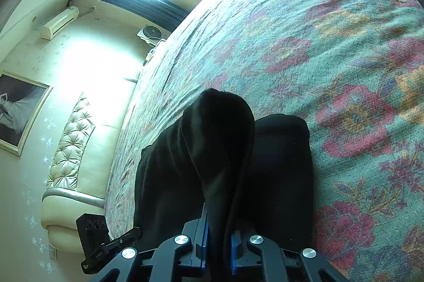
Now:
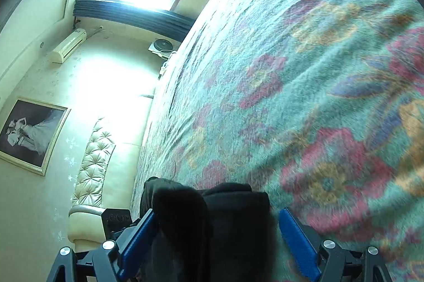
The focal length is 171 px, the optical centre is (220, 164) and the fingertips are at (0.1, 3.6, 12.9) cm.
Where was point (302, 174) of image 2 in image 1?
[336, 113]
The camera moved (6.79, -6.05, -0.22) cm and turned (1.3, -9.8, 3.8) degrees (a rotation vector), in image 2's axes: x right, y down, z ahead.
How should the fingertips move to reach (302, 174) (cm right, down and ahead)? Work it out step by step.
In image 1: (336, 113)
Lens distortion: too large to triangulate
Depth by eye ~ 11.3 cm
Right of the camera ~ 6.0 cm
Down from the camera ~ 0.7 cm
From the fingertips = (right, down, depth) - fingertips = (6.0, 0.7, 11.3) - (0.1, 3.6, 12.9) = (5.9, -2.9, -1.6) cm
Between the fingers? no
